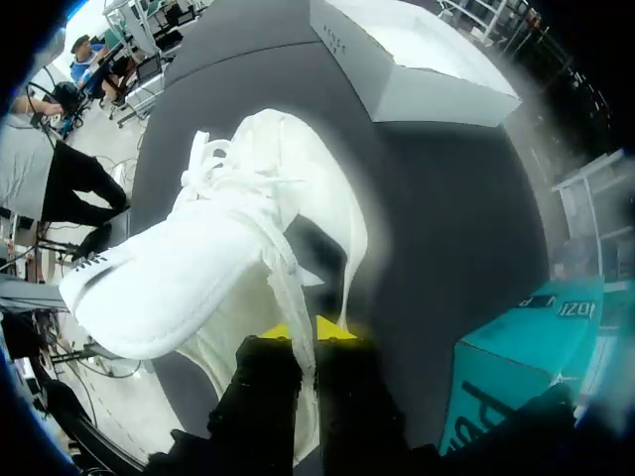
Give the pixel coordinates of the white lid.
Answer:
(416, 69)

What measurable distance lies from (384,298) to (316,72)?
340mm

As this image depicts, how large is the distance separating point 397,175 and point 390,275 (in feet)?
0.384

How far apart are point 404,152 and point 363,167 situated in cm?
6.3

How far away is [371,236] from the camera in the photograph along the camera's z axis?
0.215m

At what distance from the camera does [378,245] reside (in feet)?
0.701

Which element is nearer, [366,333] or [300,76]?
[366,333]

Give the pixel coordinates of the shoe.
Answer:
(188, 267)

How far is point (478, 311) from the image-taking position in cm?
19.8

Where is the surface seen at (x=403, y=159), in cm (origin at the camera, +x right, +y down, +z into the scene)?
(11.4, -9.9, 22.9)

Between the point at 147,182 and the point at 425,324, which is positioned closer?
the point at 425,324

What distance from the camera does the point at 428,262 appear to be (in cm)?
21.0

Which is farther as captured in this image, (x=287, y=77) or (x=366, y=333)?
(x=287, y=77)

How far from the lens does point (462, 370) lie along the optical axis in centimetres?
16.5

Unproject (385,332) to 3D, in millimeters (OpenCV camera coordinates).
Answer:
(80, 101, 200)

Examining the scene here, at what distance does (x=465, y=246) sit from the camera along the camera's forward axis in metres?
0.211

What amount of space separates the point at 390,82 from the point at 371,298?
9.25 inches

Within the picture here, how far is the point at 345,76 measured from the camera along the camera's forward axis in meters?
0.254

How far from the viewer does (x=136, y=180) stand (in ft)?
0.778
